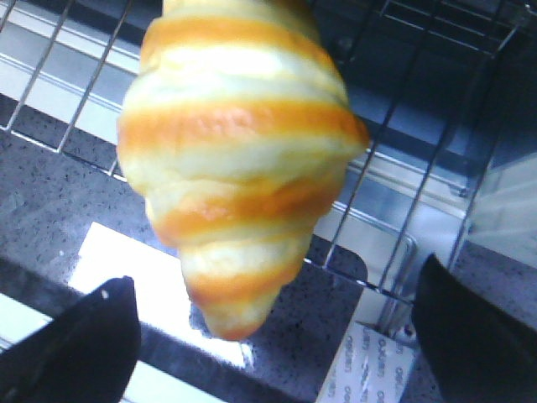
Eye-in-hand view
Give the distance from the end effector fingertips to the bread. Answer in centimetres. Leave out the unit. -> 4.2
